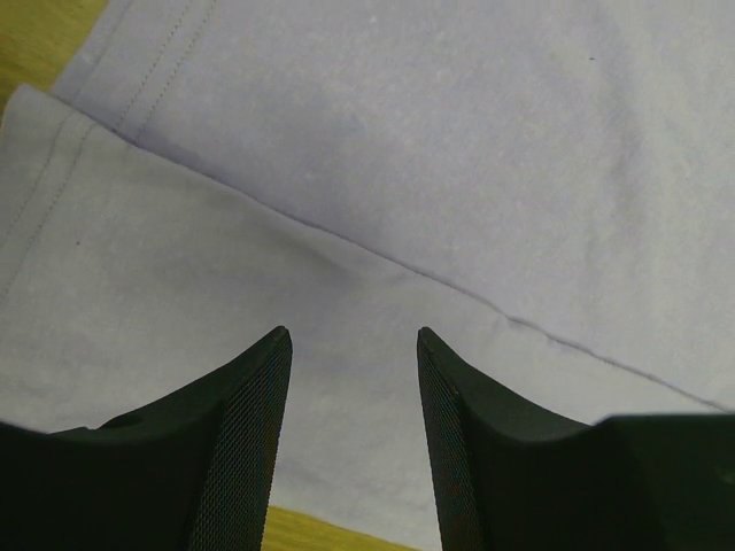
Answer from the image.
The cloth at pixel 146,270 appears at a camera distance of 6.4in.
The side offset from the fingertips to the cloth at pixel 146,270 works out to 3.0in to the left.
